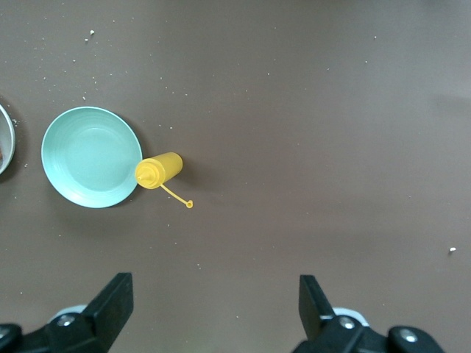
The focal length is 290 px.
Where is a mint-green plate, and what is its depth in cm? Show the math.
Pixel: (90, 151)
Edges: (81, 205), (100, 108)
Span in pixels = sqrt((100 - 81)^2 + (205 - 108)^2) = 99 px
Actual span ≈ 19.9 cm
Depth = focal length * actual span / span in pixels = 290 * 19.9 / 99 = 58.3 cm
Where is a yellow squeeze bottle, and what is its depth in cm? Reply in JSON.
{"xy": [157, 169], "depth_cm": 42.9}
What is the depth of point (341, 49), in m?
0.53
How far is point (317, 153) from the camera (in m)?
0.57
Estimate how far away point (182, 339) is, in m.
0.65
